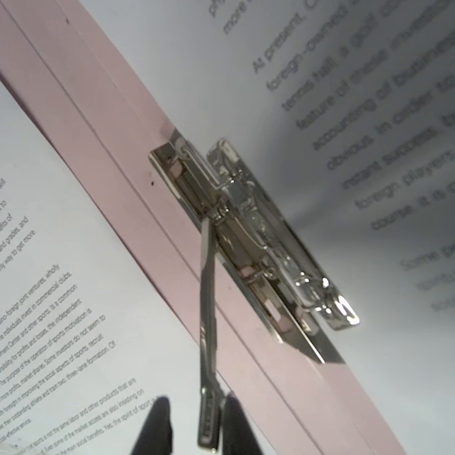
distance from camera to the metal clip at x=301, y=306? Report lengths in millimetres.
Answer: Relative to the camera, the metal clip at x=301, y=306 sits at a depth of 124 millimetres.
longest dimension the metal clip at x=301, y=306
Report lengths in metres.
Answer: A ruler laid along the metal clip at x=301, y=306 would read about 0.095 metres.
